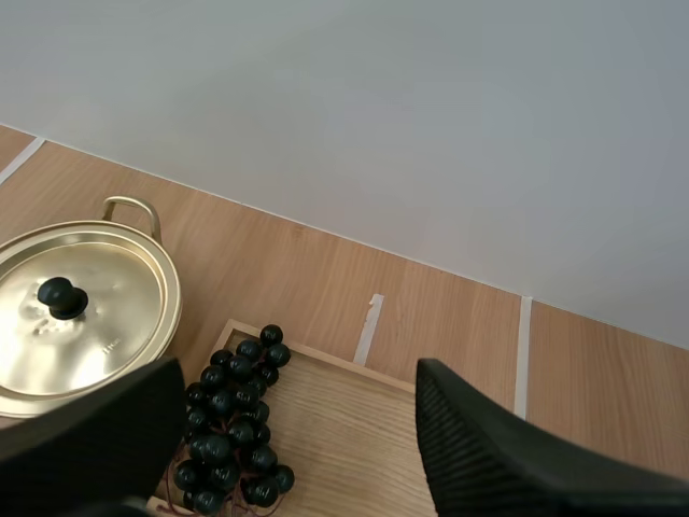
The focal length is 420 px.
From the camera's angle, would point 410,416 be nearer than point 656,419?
Yes

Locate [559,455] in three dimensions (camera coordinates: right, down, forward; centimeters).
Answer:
(3.3, 3.0, 6.4)

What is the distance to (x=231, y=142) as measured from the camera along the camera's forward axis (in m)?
0.420

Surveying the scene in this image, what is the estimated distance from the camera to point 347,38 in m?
0.299

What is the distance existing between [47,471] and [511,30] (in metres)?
0.309

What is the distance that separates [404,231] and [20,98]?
0.452 meters

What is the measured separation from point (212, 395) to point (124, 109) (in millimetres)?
308

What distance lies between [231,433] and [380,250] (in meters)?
0.260

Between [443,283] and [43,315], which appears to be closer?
[43,315]

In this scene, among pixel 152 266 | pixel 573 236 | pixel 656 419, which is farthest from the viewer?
pixel 656 419

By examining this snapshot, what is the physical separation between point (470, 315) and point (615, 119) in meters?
0.237

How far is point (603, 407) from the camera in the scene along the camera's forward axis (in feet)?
1.371

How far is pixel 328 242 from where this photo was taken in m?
0.485

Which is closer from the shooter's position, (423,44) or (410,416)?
(423,44)

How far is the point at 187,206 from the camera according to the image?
19.20 inches

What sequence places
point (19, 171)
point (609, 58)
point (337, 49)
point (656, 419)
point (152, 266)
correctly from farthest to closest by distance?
1. point (19, 171)
2. point (656, 419)
3. point (152, 266)
4. point (337, 49)
5. point (609, 58)

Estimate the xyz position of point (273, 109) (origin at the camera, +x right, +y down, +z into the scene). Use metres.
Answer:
(-0.065, -0.137, 0.370)

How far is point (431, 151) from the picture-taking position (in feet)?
1.171

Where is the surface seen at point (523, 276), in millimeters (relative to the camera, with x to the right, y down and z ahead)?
(192, 15, 452)

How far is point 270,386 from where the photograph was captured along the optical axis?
0.363 metres

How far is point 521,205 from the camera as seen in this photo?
37.5 centimetres

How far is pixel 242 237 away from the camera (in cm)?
47.4

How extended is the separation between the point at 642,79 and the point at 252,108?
0.975ft
